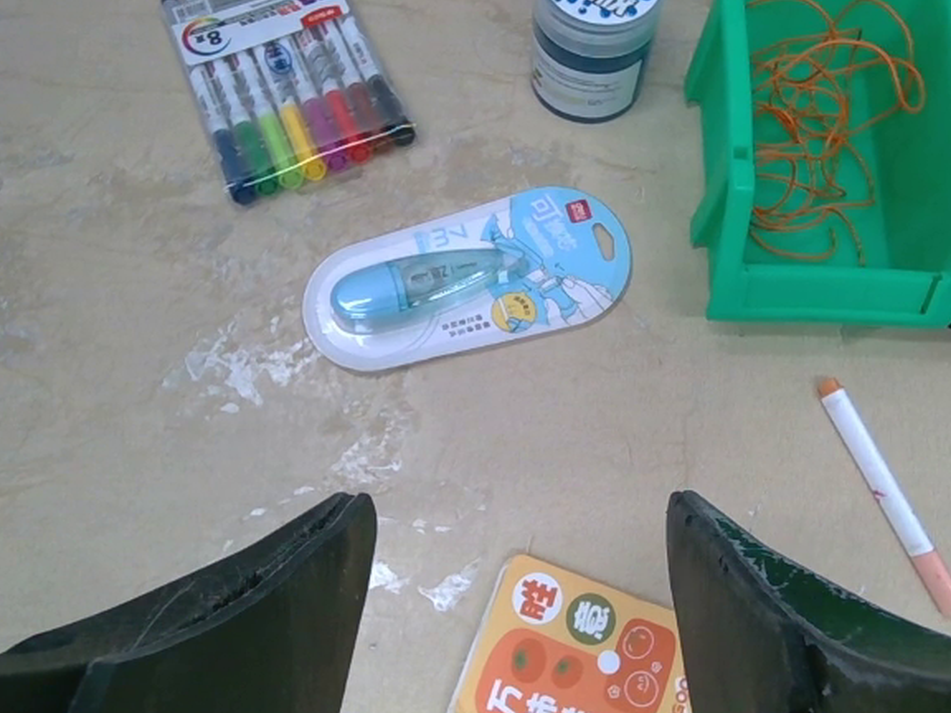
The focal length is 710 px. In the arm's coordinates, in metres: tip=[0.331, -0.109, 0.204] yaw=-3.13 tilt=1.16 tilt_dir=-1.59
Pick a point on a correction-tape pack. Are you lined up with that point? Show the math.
Correction-tape pack: pixel (502, 273)
Where the gripper would land if it went straight down: (513, 573)
Gap right in the image ≈ -0.008 m
Gap up in the image ≈ 0.147 m
Image right, in the arm's axes = (cos(yaw), sin(yaw)) = (cos(-3.13), sin(-3.13)) = (-1.000, -0.012)
Image up, in the arm's axes = (-sin(yaw), cos(yaw)) = (0.012, -1.000)
Move = gap right · image right + gap up · image up = -0.008 · (-1.000, -0.012) + 0.147 · (0.012, -1.000) = (0.010, -0.147) m
New position = tip + move = (0.331, -0.109) + (0.010, -0.147) = (0.341, -0.256) m
Length of the move = √(0.010² + (-0.147)²) = 0.147 m
Lined up (within 0.02 m)? 0.147 ≥ 0.02, so no
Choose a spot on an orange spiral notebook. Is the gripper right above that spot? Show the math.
Orange spiral notebook: pixel (572, 698)
Where the gripper would land if it went straight down: (513, 573)
Gap right in the image ≈ 0.025 m
Gap up in the image ≈ -0.052 m
Image right, in the arm's axes = (cos(yaw), sin(yaw)) = (cos(-3.13), sin(-3.13)) = (-1.000, -0.012)
Image up, in the arm's axes = (-sin(yaw), cos(yaw)) = (0.012, -1.000)
Move = gap right · image right + gap up · image up = 0.025 · (-1.000, -0.012) + (-0.052) · (0.012, -1.000) = (-0.026, 0.052) m
New position = tip + move = (0.331, -0.109) + (-0.026, 0.052) = (0.305, -0.057) m
Length of the move = √((-0.026)² + 0.052²) = 0.058 m
Lined up (within 0.02 m)? 0.058 ≥ 0.02, so no
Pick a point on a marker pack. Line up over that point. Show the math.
Marker pack: pixel (299, 104)
Where the gripper would land if it went straight down: (513, 573)
Gap right in the image ≈ -0.118 m
Gap up in the image ≈ 0.239 m
Image right, in the arm's axes = (cos(yaw), sin(yaw)) = (cos(-3.13), sin(-3.13)) = (-1.000, -0.012)
Image up, in the arm's axes = (-sin(yaw), cos(yaw)) = (0.012, -1.000)
Move = gap right · image right + gap up · image up = -0.118 · (-1.000, -0.012) + 0.239 · (0.012, -1.000) = (0.121, -0.238) m
New position = tip + move = (0.331, -0.109) + (0.121, -0.238) = (0.452, -0.347) m
Length of the move = √(0.121² + (-0.238)²) = 0.267 m
Lined up already (within 0.02 m)? 0.267 ≥ 0.02, so no
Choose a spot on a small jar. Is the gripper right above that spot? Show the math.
Small jar: pixel (595, 18)
Where the gripper would land if it went straight down: (513, 573)
Gap right in the image ≈ 0.034 m
Gap up in the image ≈ 0.246 m
Image right, in the arm's axes = (cos(yaw), sin(yaw)) = (cos(-3.13), sin(-3.13)) = (-1.000, -0.012)
Image up, in the arm's axes = (-sin(yaw), cos(yaw)) = (0.012, -1.000)
Move = gap right · image right + gap up · image up = 0.034 · (-1.000, -0.012) + 0.246 · (0.012, -1.000) = (-0.031, -0.246) m
New position = tip + move = (0.331, -0.109) + (-0.031, -0.246) = (0.300, -0.355) m
Length of the move = √((-0.031)² + (-0.246)²) = 0.248 m
Lined up (within 0.02 m)? 0.248 ≥ 0.02, so no
